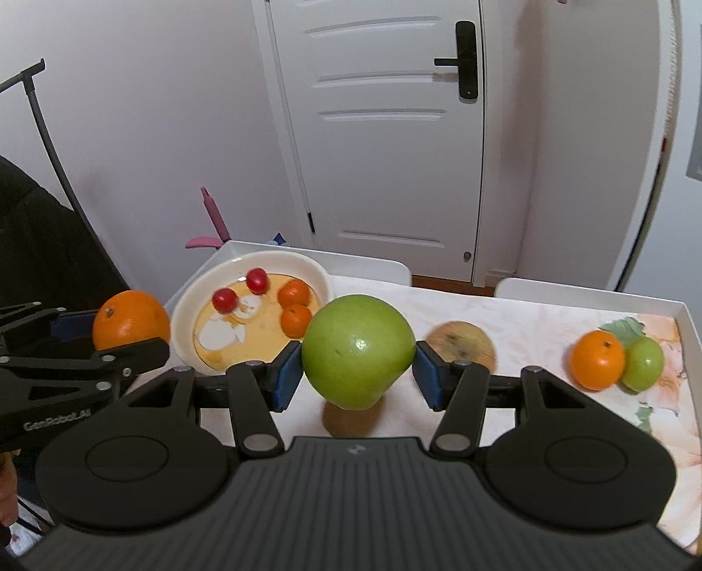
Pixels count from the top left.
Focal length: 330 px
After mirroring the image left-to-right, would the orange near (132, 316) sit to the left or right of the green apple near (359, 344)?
right
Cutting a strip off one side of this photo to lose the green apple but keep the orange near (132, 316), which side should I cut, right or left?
right
